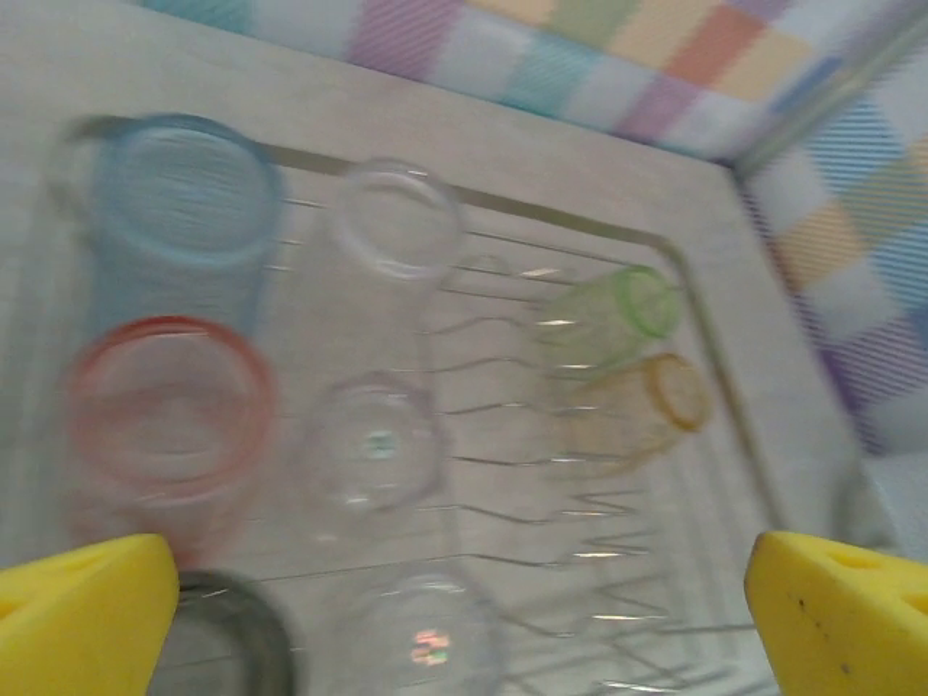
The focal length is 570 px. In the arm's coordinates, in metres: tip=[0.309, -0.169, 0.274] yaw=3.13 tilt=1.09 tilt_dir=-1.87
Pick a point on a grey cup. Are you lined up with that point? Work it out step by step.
Grey cup: at (218, 647)
Spot straight below the gripper: (216, 661)
Gap right in the picture ≈ 0.000 m
Gap up in the picture ≈ 0.006 m
Picture right, in the arm's axes = (cos(yaw), sin(yaw)) = (cos(3.13), sin(3.13)) = (-1.000, 0.012)
Picture up, in the arm's axes = (-sin(yaw), cos(yaw)) = (-0.012, -1.000)
Move = gap right × picture right + gap up × picture up = 0.000 × (-1.000, 0.012) + 0.006 × (-0.012, -1.000) = (0.000, -0.006) m
Goal = tip + move = (0.309, -0.169) + (0.000, -0.006) = (0.309, -0.175) m
Distance to move = √(0.000² + (-0.006)²) = 0.006 m
Lined up (within 0.02 m)? 0.006 < 0.02, so yes
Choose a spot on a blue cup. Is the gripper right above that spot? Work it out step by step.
Blue cup: at (190, 196)
Spot straight below the gripper: (216, 661)
Gap right in the picture ≈ -0.062 m
Gap up in the picture ≈ 0.137 m
Picture right, in the arm's axes = (cos(yaw), sin(yaw)) = (cos(3.13), sin(3.13)) = (-1.000, 0.012)
Picture up, in the arm's axes = (-sin(yaw), cos(yaw)) = (-0.012, -1.000)
Move = gap right × picture right + gap up × picture up = -0.062 × (-1.000, 0.012) + 0.137 × (-0.012, -1.000) = (0.060, -0.138) m
Goal = tip + move = (0.309, -0.169) + (0.060, -0.138) = (0.369, -0.307) m
Distance to move = √(0.060² + (-0.138)²) = 0.150 m
Lined up (within 0.02 m)? 0.150 ≥ 0.02, so no
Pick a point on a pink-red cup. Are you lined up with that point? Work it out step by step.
Pink-red cup: at (171, 406)
Spot straight below the gripper: (216, 661)
Gap right in the picture ≈ -0.049 m
Gap up in the picture ≈ 0.058 m
Picture right, in the arm's axes = (cos(yaw), sin(yaw)) = (cos(3.13), sin(3.13)) = (-1.000, 0.012)
Picture up, in the arm's axes = (-sin(yaw), cos(yaw)) = (-0.012, -1.000)
Move = gap right × picture right + gap up × picture up = -0.049 × (-1.000, 0.012) + 0.058 × (-0.012, -1.000) = (0.048, -0.059) m
Goal = tip + move = (0.309, -0.169) + (0.048, -0.059) = (0.357, -0.228) m
Distance to move = √(0.048² + (-0.059)²) = 0.076 m
Lined up (within 0.02 m)? 0.076 ≥ 0.02, so no
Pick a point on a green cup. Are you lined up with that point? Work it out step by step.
Green cup: at (616, 312)
Spot straight below the gripper: (216, 661)
Gap right in the picture ≈ 0.203 m
Gap up in the picture ≈ 0.208 m
Picture right, in the arm's axes = (cos(yaw), sin(yaw)) = (cos(3.13), sin(3.13)) = (-1.000, 0.012)
Picture up, in the arm's axes = (-sin(yaw), cos(yaw)) = (-0.012, -1.000)
Move = gap right × picture right + gap up × picture up = 0.203 × (-1.000, 0.012) + 0.208 × (-0.012, -1.000) = (-0.205, -0.206) m
Goal = tip + move = (0.309, -0.169) + (-0.205, -0.206) = (0.104, -0.375) m
Distance to move = √((-0.205)² + (-0.206)²) = 0.291 m
Lined up (within 0.02 m)? 0.291 ≥ 0.02, so no
